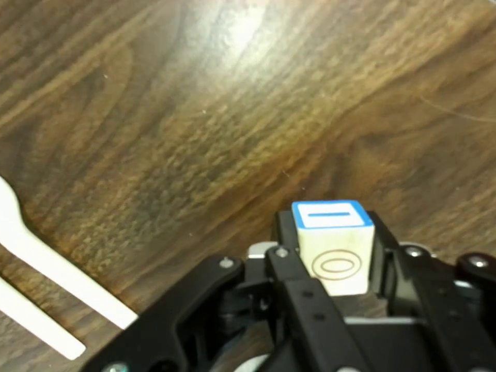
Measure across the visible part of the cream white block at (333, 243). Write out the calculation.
True span ≈ 3.9 cm
Opposite edges: (333, 200), (335, 296)
Span in the image = √((335 - 333)² + (296 - 200)²) = 96 px
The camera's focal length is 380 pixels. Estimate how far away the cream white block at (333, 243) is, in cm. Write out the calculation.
Distance = focal length · true span / span in the image = 380 · 3.9 / 96 = 15.4 cm
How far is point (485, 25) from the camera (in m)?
0.162
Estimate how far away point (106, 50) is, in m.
0.159
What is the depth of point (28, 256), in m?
0.172
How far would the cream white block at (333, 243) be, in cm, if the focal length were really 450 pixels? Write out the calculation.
Distance = focal length · true span / span in the image = 450 · 3.9 / 96 = 18.3 cm
